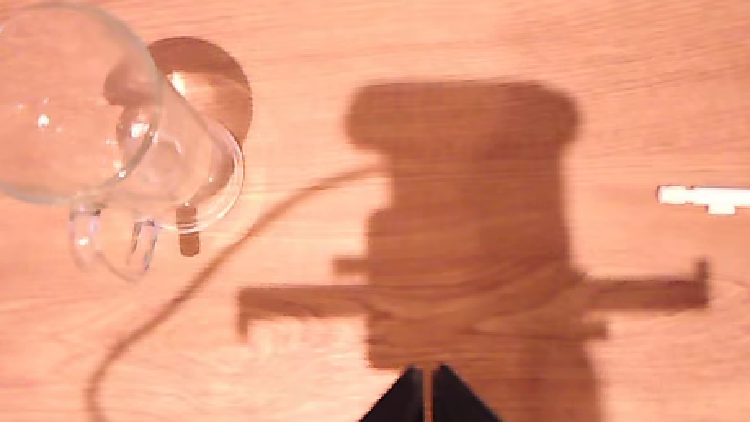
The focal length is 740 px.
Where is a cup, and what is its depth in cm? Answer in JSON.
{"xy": [72, 121], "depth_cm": 29.7}
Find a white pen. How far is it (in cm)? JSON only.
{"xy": [714, 198], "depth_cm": 32.1}
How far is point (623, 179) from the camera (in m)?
0.329
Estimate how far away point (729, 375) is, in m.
0.316
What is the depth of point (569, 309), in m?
0.323
